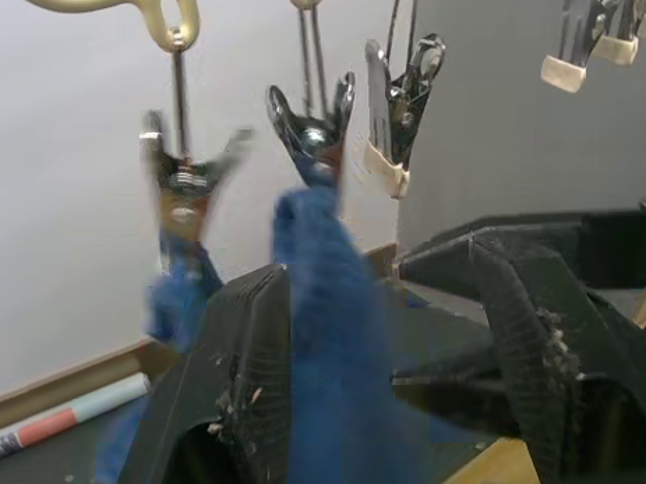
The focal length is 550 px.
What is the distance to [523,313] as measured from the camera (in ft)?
0.249

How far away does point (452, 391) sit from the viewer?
0.427 ft

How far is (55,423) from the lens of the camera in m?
0.976

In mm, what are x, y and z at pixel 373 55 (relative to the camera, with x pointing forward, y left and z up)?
(201, -19, 69)

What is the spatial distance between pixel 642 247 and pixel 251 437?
5.44 inches

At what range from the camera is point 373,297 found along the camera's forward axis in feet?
0.498

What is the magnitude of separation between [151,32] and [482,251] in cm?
11.5

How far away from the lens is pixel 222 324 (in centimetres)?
8.1

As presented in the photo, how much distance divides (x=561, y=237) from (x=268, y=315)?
10.8cm

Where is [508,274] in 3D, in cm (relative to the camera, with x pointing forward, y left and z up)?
(8.4, -2.9, -0.5)

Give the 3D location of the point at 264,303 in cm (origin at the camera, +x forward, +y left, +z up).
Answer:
(8.8, 0.9, -1.0)

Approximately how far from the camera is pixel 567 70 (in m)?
0.213

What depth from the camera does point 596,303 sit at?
0.244 ft

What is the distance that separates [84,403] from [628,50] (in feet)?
3.343

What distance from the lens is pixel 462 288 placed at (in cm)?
16.1

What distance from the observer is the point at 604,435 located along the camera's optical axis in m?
0.066
